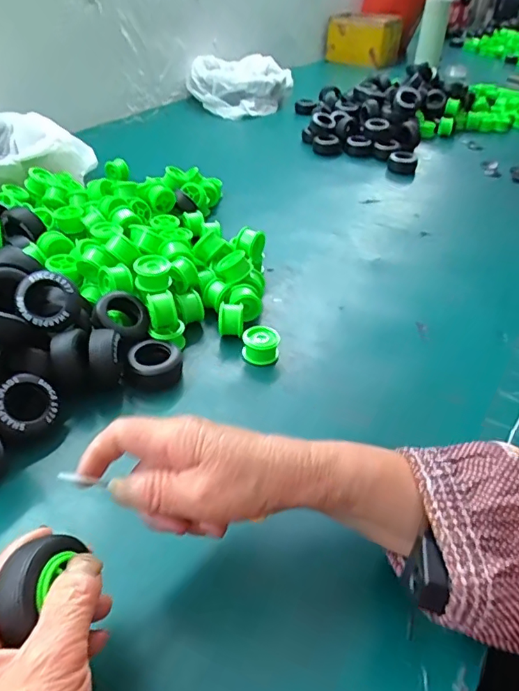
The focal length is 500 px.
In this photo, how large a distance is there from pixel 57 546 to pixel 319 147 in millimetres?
900

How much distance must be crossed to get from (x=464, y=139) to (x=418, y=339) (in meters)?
0.773

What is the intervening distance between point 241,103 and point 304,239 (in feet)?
2.135

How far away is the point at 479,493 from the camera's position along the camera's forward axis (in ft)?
0.862

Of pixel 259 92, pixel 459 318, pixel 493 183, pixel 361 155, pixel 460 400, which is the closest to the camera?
pixel 460 400

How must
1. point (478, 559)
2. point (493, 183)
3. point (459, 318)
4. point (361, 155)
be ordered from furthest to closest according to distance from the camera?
point (361, 155) → point (493, 183) → point (459, 318) → point (478, 559)

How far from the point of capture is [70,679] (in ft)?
0.637

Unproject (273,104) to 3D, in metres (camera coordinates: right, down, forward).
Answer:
(0.035, -0.579, 1.195)

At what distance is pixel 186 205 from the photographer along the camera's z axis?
2.145ft

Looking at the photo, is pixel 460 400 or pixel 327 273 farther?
pixel 327 273

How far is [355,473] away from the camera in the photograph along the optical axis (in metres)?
0.272

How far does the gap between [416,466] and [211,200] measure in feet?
1.790

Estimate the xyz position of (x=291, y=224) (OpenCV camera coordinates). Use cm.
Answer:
(4.5, -16.9, 69.5)

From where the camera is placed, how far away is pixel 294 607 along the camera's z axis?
32.2 centimetres

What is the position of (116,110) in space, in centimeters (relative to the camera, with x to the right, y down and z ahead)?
(-32.7, -53.7, 113.5)

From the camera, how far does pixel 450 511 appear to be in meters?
0.263

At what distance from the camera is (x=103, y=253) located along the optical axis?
0.494 metres

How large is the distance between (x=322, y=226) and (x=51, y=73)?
0.945m

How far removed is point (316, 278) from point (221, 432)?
342 millimetres

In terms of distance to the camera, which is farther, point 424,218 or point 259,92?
point 259,92

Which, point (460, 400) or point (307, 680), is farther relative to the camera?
point (460, 400)

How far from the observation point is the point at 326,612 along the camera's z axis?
31.8 cm

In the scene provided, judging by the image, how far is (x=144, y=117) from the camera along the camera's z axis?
3.621 ft
